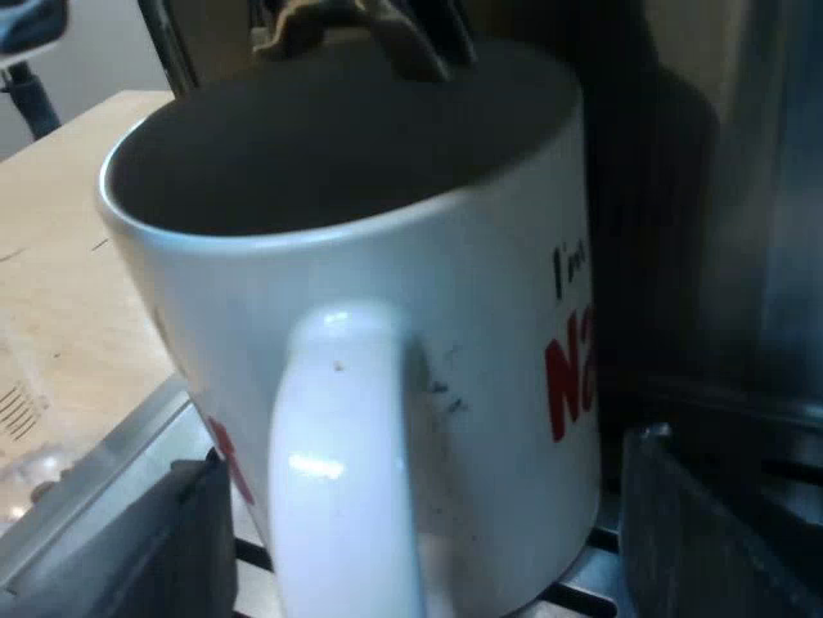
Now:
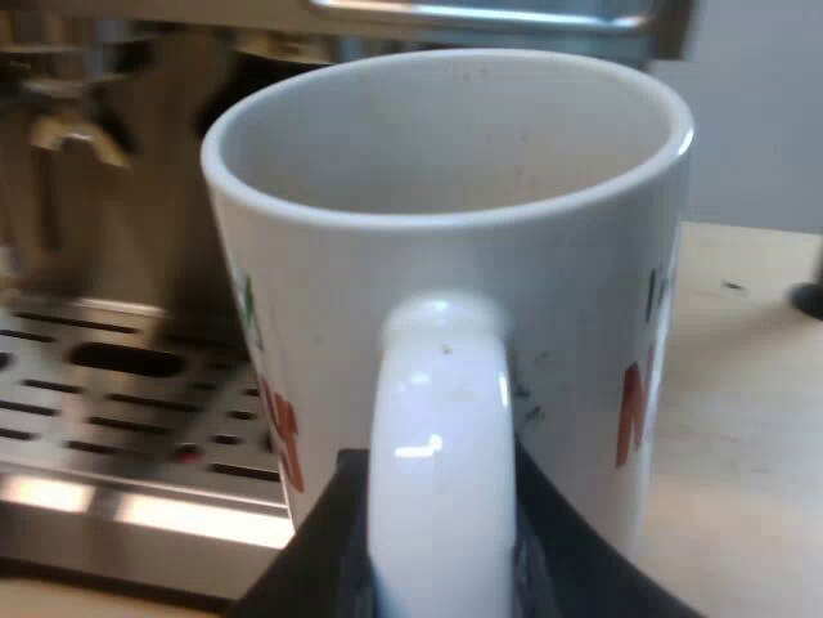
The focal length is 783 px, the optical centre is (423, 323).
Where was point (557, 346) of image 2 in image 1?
moved
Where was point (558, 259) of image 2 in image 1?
moved
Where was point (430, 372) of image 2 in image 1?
moved
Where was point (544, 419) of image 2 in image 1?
moved
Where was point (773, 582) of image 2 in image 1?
out of view
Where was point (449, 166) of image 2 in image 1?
out of view
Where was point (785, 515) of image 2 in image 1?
out of view
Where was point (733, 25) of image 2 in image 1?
out of view
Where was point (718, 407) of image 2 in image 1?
out of view
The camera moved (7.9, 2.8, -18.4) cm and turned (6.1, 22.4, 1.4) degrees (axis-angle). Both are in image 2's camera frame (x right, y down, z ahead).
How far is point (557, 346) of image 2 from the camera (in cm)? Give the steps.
Same point in image 1: it moved, so can't triangulate
Estimated depth ≈ 12.8 cm
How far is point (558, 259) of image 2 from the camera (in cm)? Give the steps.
Same point in image 1: it moved, so can't triangulate
Estimated depth ≈ 11.8 cm
